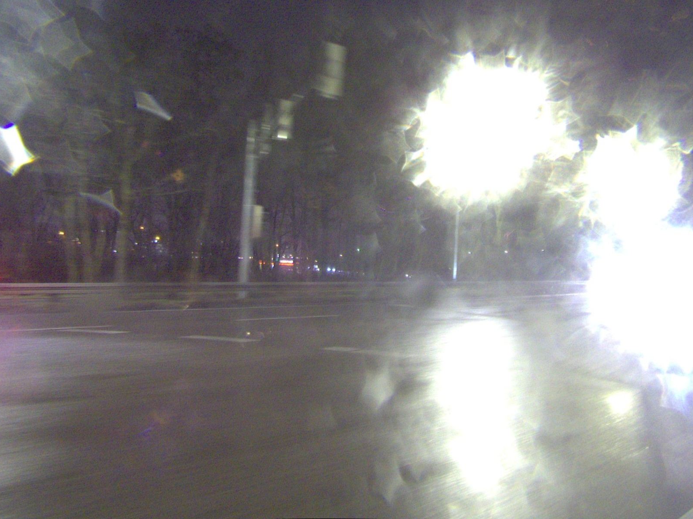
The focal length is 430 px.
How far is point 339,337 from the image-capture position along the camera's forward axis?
8.09 metres

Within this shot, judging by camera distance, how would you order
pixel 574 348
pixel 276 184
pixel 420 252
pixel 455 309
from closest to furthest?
1. pixel 574 348
2. pixel 455 309
3. pixel 276 184
4. pixel 420 252

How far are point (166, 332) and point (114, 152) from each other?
1222 cm

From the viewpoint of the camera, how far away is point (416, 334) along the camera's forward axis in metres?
8.53

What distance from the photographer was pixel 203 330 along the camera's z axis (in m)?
8.60

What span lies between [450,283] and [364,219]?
5187 millimetres

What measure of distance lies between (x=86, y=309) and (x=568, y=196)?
2734 centimetres

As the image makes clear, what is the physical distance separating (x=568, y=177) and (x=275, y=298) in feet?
68.0

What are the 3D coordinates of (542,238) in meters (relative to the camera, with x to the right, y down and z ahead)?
(17.97, -1.89, 39.92)

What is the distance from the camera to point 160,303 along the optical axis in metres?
13.3

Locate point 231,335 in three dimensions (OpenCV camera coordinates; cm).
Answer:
(-216, 137, 789)

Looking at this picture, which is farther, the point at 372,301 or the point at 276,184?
the point at 276,184

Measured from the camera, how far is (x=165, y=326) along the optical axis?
8997mm

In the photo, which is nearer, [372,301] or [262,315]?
[262,315]

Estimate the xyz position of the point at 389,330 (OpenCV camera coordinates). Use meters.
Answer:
(0.91, 1.46, 9.15)

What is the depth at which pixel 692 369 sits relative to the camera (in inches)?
222

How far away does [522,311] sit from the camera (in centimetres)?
1342

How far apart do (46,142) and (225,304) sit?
796 centimetres

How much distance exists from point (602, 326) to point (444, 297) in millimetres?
10312

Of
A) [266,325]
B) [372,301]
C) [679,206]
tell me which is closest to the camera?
[679,206]

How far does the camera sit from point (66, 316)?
1031 cm

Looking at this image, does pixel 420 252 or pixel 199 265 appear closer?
pixel 199 265

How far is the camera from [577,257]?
6958 millimetres
